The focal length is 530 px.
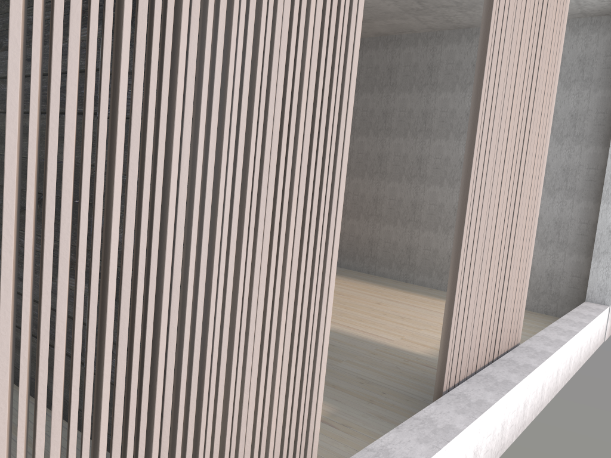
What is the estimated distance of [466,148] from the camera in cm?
224

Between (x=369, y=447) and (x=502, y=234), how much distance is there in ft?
4.47

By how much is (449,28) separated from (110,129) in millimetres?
5326

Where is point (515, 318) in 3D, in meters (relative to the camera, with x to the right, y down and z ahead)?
(1.20, 0.51, 3.03)

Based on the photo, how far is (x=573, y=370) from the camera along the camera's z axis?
3.54m

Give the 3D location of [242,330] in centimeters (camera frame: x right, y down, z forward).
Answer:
(-15, 24, 124)

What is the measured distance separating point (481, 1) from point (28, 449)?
15.3 feet

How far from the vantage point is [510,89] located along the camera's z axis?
242 centimetres

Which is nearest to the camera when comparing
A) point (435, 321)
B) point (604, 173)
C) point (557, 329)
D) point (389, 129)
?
point (557, 329)

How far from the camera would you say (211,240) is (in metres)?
1.15

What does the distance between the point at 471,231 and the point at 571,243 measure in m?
3.17

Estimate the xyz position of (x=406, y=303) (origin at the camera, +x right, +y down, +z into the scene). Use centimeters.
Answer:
(95, 70, 499)

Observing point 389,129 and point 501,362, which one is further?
point 389,129

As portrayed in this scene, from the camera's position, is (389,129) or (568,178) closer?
(568,178)

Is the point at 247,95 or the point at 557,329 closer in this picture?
the point at 247,95

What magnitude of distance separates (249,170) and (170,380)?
0.48 metres

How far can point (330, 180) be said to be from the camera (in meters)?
1.42

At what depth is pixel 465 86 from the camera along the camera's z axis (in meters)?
5.51

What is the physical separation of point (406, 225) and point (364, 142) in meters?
1.13

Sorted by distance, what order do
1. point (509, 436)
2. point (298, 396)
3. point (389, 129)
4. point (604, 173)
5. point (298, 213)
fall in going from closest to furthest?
point (298, 213) < point (298, 396) < point (509, 436) < point (604, 173) < point (389, 129)

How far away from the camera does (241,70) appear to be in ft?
3.76

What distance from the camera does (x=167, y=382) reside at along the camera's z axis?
42.7 inches

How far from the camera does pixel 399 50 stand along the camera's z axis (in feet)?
19.6
